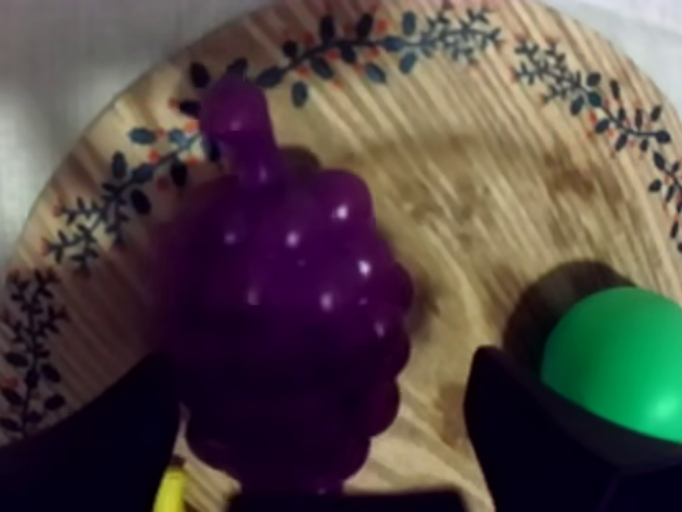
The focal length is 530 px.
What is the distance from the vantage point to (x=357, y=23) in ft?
0.489

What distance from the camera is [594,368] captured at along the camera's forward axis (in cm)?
15.7

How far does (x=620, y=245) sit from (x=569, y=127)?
5.6 centimetres

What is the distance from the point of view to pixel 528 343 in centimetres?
19.6

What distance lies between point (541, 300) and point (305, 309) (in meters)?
0.116

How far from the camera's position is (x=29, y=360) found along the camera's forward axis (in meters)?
0.147

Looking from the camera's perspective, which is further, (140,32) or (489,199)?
(489,199)

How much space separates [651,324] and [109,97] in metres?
0.190

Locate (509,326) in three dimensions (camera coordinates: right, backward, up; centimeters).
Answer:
(6.4, -19.2, -2.6)

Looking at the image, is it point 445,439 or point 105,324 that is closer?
point 105,324

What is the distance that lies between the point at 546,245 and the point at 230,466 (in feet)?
0.444

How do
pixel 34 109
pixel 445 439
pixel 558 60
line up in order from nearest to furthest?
pixel 34 109, pixel 558 60, pixel 445 439

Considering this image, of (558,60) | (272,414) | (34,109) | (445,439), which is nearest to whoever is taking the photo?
(272,414)

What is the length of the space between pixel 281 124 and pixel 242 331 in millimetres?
68

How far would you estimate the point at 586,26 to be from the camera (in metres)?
0.163

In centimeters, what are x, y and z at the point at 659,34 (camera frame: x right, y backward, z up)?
(14.2, -18.6, 9.7)

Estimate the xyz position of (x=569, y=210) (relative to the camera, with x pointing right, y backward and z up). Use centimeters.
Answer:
(8.7, -18.6, 1.7)

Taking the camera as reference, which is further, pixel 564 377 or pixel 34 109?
pixel 564 377

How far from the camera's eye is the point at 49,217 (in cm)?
14.0

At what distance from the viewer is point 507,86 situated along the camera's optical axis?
0.165m

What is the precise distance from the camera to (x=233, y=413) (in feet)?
0.393

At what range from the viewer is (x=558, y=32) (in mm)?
162

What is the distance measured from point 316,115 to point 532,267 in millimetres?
98
